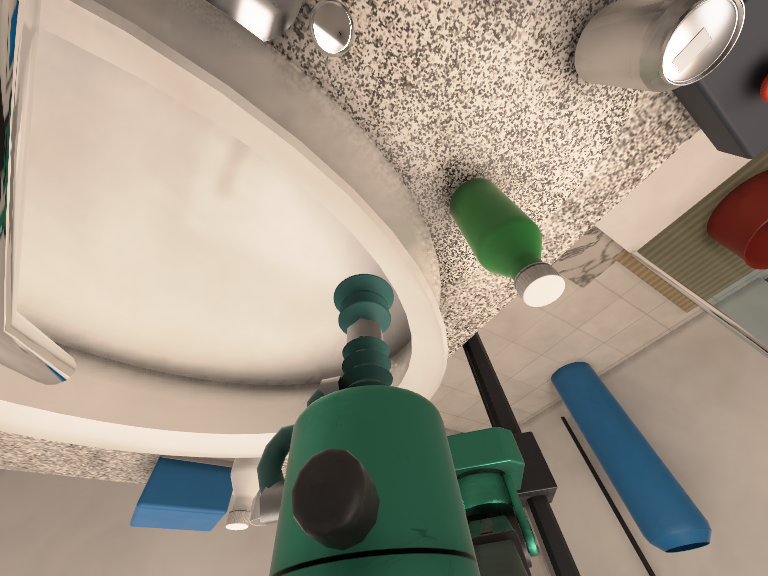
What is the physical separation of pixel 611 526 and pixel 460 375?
4.289 feet

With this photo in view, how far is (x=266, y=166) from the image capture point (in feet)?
1.147

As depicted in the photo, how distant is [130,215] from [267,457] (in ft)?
1.412

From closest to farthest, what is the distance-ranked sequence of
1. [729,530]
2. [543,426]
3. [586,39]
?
[586,39] → [729,530] → [543,426]

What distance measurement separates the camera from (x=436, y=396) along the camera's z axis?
7.660ft

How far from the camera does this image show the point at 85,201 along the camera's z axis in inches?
14.10

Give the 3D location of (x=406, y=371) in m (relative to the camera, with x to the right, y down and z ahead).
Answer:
(0.032, 0.118, 0.425)

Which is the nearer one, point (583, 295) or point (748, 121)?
point (748, 121)

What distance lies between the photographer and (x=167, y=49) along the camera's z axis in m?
0.177

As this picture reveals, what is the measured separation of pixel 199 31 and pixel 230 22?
48 millimetres

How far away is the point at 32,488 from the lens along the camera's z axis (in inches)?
46.98

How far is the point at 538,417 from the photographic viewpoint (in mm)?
2619

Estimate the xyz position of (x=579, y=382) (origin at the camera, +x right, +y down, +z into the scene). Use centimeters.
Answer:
(135.6, 65.6, 208.3)

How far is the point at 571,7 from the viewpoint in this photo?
299mm

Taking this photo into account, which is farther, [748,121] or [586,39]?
[748,121]

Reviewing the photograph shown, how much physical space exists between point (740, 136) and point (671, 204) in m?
1.430

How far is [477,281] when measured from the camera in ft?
1.663

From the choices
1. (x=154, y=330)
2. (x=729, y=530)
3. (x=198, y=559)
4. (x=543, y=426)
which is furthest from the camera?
(x=543, y=426)

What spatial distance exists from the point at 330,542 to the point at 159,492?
3.185 feet

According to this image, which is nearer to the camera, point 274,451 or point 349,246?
point 274,451

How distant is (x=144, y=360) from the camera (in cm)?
53.4

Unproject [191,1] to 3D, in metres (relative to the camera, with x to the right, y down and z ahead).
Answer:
(-0.161, -0.239, 0.251)

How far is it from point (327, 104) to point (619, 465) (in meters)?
2.322
